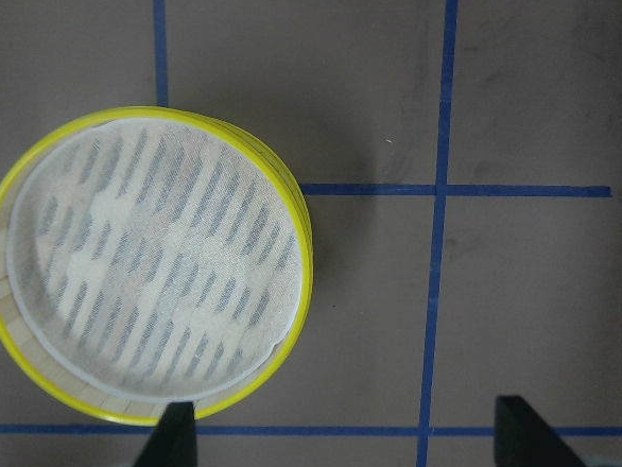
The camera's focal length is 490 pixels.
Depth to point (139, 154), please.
0.340 m
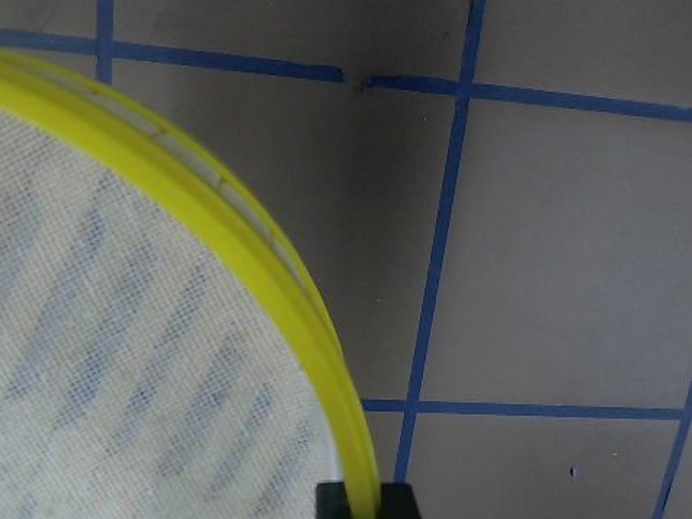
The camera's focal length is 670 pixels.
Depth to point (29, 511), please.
0.168 m
